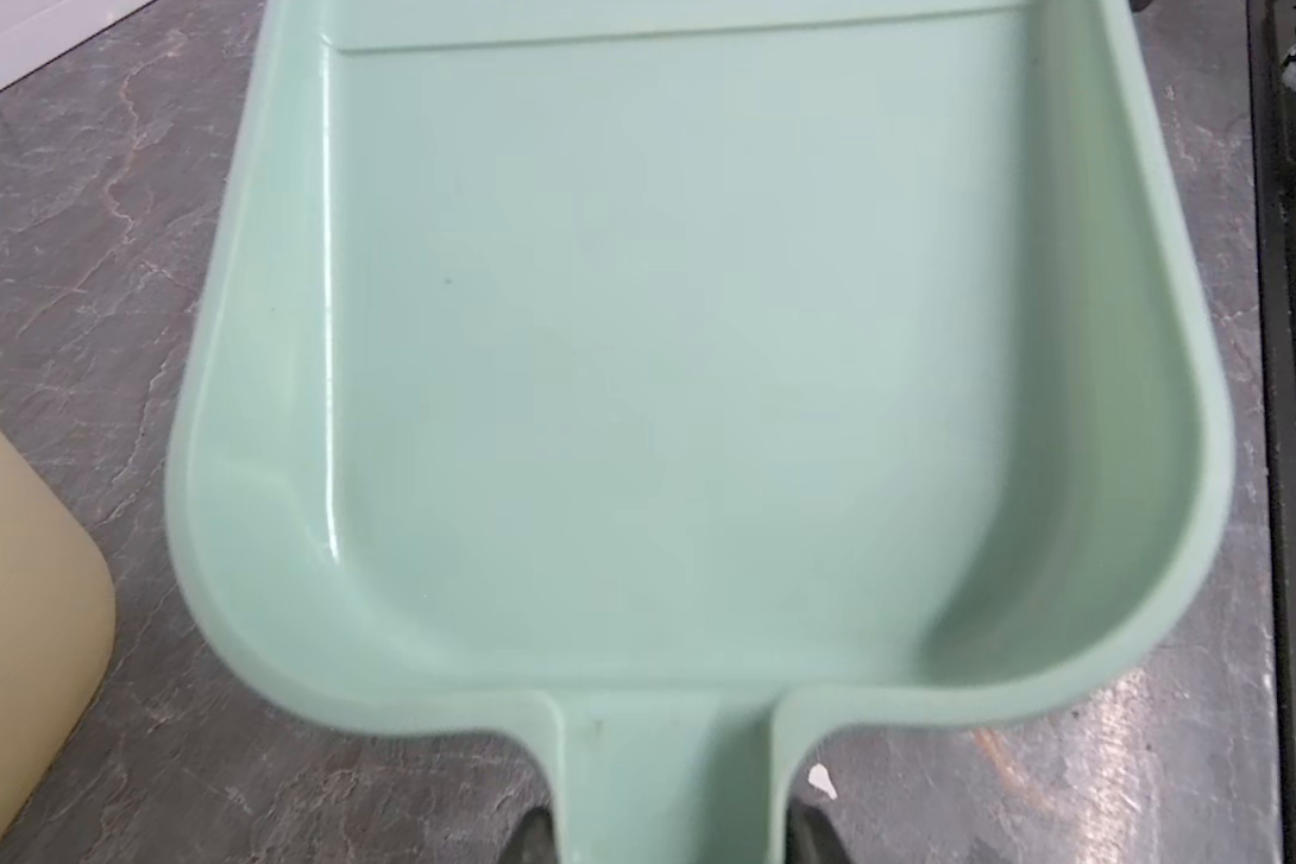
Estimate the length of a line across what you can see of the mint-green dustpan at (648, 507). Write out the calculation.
Actual span ≈ 13.1 cm
Endpoints: (168, 544), (1232, 464)
Apparent span = √((1232 - 168)² + (544 - 464)²) = 1067 px
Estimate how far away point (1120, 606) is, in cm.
9.7
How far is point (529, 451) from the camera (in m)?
0.131
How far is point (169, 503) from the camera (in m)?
0.103
